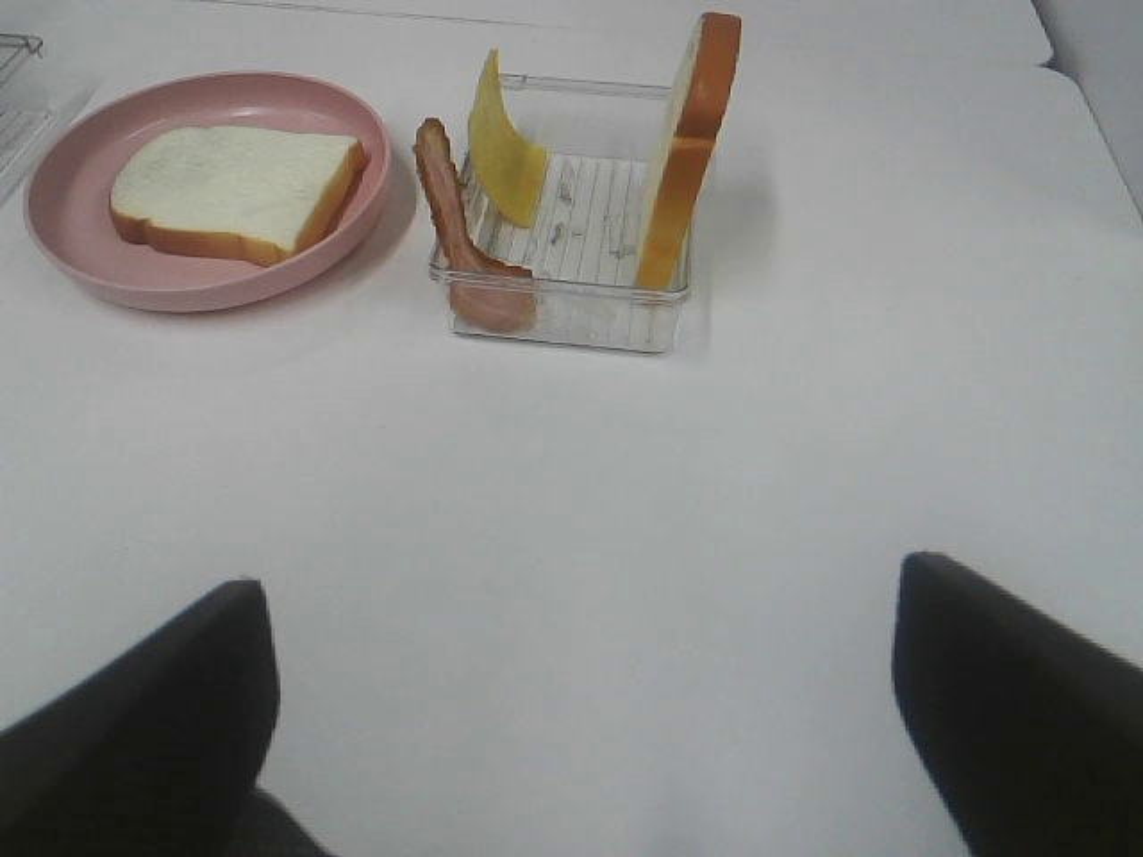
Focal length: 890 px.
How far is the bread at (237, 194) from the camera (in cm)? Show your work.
True size ≈ 12.8 cm
Endpoints: (116, 183), (341, 204)
Size in the image = √((341 - 116)² + (204 - 183)²) = 226 px
Depth = focal length · true size / size in the image = 890 · 12.8 / 226 = 50.4 cm
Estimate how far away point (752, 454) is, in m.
0.44
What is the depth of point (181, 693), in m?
0.09
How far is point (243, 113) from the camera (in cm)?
59.6
